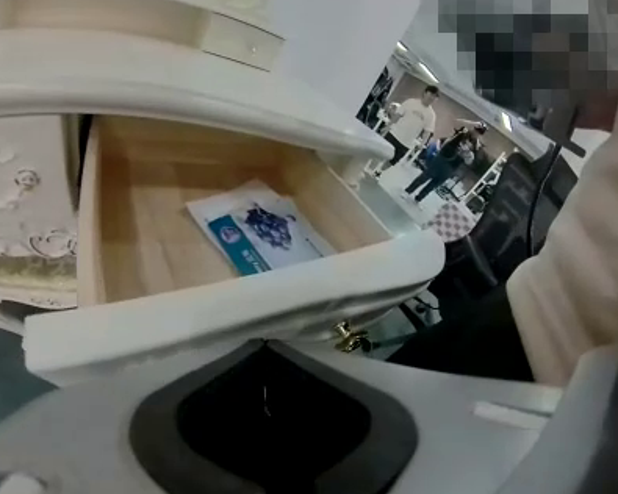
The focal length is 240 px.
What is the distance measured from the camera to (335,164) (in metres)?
0.395

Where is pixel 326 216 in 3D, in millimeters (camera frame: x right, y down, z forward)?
(26, -46, 354)

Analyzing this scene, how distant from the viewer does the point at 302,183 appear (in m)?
0.376

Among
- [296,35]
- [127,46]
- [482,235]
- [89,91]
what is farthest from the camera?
[482,235]

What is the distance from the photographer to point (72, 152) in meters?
0.144

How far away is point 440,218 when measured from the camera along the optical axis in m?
2.751

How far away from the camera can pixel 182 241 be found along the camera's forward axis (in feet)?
0.770

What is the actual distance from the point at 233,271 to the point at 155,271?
0.082m

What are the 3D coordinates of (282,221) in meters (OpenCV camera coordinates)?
(-0.038, -0.037, 0.335)

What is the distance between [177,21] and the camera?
0.928 ft

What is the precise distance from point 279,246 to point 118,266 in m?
0.188

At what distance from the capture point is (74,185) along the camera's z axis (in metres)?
0.165

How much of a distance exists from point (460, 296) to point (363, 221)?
32.54 inches

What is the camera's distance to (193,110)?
0.169 m

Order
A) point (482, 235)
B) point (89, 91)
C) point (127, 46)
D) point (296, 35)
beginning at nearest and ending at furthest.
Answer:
point (89, 91)
point (127, 46)
point (296, 35)
point (482, 235)

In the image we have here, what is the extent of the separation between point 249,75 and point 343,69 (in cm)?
55.7

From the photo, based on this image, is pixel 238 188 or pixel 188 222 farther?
pixel 238 188

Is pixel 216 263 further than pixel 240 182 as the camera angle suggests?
No

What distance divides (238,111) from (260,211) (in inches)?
5.92

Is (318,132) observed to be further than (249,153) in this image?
No

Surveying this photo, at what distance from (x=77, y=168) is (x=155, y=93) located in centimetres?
12.1

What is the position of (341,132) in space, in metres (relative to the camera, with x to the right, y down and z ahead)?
(0.049, -0.158, 0.307)

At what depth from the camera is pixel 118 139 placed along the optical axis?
0.689ft
